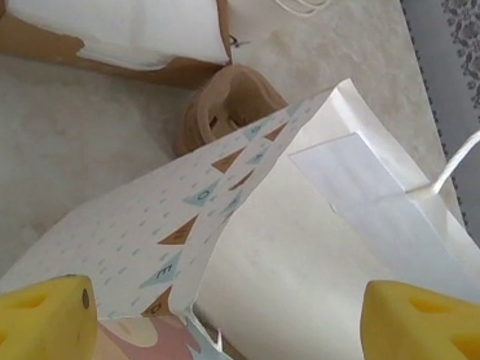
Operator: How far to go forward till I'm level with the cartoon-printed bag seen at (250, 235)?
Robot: 0.169 metres
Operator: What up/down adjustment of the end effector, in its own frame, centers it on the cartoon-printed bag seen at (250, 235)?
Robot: 0.121 metres down
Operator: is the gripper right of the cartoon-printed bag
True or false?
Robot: false
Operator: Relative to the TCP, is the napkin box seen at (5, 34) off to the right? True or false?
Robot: false
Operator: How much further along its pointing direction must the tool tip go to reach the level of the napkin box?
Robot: 0.287 metres
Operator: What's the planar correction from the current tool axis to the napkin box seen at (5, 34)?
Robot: 0.163 metres left, 0.036 metres down
